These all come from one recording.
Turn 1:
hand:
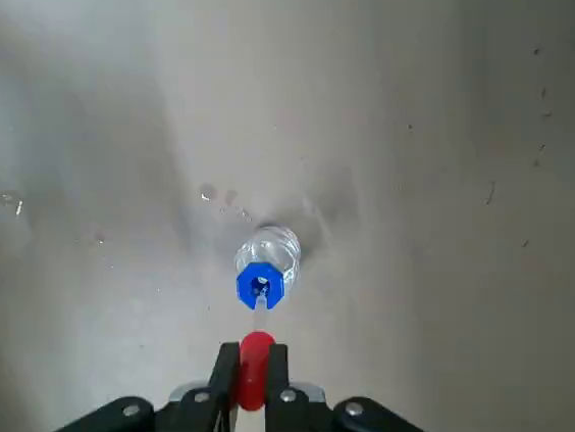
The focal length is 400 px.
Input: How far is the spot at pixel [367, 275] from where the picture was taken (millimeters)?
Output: It's roughly 390 millimetres from the lens.
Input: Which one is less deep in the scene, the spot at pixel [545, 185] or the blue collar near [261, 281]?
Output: the blue collar near [261, 281]
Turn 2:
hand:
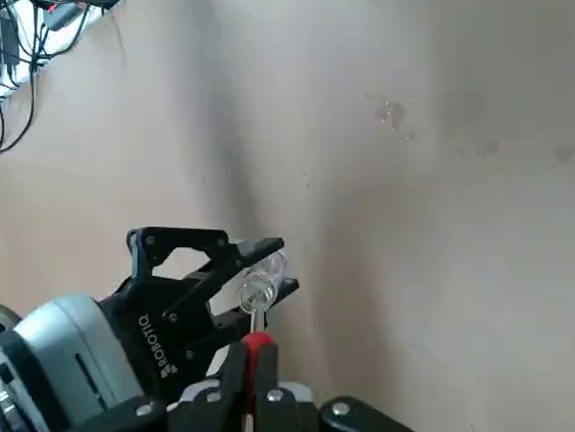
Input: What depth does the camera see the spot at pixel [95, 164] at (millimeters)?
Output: The depth is 705 millimetres.
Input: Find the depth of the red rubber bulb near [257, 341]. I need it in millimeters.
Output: About 147 millimetres.
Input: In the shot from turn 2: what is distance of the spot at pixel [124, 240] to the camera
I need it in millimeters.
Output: It's 701 millimetres away.
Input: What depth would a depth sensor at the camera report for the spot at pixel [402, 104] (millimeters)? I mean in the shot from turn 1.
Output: It's roughly 362 millimetres from the lens.
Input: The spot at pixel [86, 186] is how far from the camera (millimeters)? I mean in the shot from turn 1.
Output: The camera is 394 millimetres from the spot at pixel [86, 186].
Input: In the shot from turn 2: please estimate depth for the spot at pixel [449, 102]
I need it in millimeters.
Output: Estimated at 380 millimetres.
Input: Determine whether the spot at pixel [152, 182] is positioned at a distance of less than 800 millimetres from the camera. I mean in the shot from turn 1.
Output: Yes
